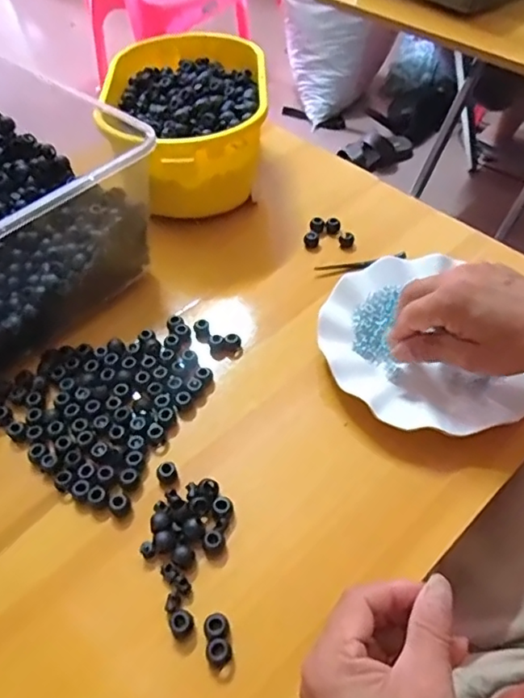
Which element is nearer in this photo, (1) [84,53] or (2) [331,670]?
(2) [331,670]

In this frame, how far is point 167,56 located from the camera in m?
0.655

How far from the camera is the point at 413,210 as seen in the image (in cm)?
61.8

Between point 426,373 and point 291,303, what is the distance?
14.0cm

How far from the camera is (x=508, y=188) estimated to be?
1.479 metres

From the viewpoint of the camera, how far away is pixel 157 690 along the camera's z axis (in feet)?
1.211

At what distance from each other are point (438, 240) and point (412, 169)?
42.77 inches

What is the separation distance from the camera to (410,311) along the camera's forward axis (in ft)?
1.351

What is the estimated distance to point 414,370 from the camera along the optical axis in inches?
18.24

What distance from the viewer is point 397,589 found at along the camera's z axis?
1.013ft

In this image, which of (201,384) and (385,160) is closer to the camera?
(201,384)

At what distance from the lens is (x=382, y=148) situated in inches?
61.03

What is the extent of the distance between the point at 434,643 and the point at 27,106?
2491 millimetres

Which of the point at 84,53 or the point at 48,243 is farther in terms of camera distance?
the point at 84,53

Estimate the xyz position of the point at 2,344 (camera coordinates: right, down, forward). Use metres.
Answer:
(-0.205, -0.003, 0.445)

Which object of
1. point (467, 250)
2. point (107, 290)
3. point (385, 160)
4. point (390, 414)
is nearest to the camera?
point (390, 414)

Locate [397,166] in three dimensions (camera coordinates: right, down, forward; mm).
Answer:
(377, -507, 1575)

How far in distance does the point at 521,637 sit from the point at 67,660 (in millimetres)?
319

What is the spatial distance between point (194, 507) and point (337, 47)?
153.8 centimetres

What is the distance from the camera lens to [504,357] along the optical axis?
0.386m

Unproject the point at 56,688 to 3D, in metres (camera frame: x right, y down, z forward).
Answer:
(-0.128, 0.212, 0.348)

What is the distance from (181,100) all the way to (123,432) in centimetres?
35.2

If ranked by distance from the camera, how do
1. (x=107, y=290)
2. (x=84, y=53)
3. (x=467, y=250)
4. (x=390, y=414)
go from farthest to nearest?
(x=84, y=53), (x=467, y=250), (x=107, y=290), (x=390, y=414)
